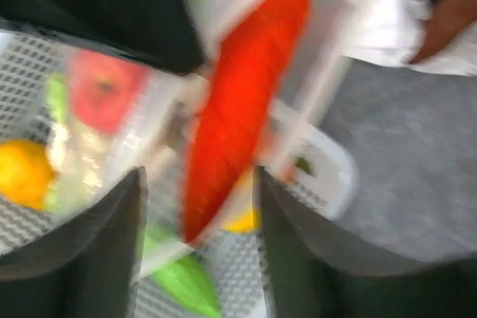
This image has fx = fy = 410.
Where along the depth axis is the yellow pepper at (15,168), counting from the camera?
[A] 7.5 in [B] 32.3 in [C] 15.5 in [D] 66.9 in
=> C
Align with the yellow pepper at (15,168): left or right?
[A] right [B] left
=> B
